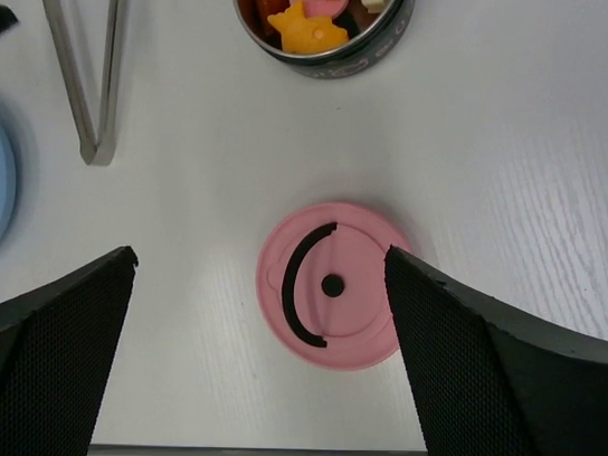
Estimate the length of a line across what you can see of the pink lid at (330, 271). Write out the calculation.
Real size ~ 12.1 cm
Opposite edges: (321, 365), (338, 202)
Apparent size = sqrt((338 - 321)**2 + (365 - 202)**2) = 164 px
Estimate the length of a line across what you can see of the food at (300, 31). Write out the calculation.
Real size ~ 3.8 cm
Opposite edges: (282, 41), (330, 17)
Apparent size = sqrt((330 - 282)**2 + (41 - 17)**2) = 54 px
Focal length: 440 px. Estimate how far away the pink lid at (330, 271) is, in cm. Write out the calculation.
Distance = focal length * real size / apparent size = 440 * 12.1 / 164 = 32.5 cm
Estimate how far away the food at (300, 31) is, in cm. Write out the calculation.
Distance = focal length * real size / apparent size = 440 * 3.8 / 54 = 31.0 cm
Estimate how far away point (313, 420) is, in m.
0.338
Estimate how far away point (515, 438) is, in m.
0.072
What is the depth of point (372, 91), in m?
0.326
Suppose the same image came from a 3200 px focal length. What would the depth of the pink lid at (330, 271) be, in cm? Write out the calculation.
Distance = focal length * real size / apparent size = 3200 * 12.1 / 164 = 236.1 cm
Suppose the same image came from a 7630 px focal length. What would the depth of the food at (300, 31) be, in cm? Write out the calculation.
Distance = focal length * real size / apparent size = 7630 * 3.8 / 54 = 536.9 cm
